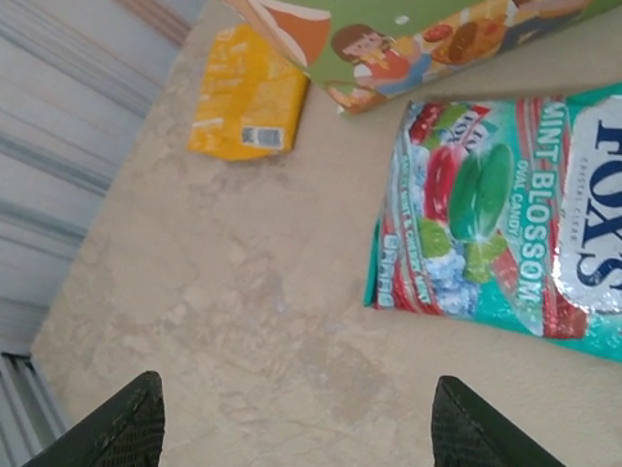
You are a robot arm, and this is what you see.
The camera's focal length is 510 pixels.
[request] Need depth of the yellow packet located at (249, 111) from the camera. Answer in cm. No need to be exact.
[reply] 44 cm
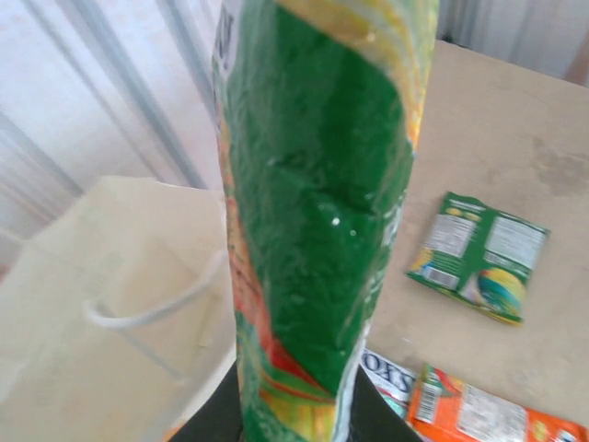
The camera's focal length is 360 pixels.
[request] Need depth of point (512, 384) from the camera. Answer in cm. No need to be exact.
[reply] 38 cm
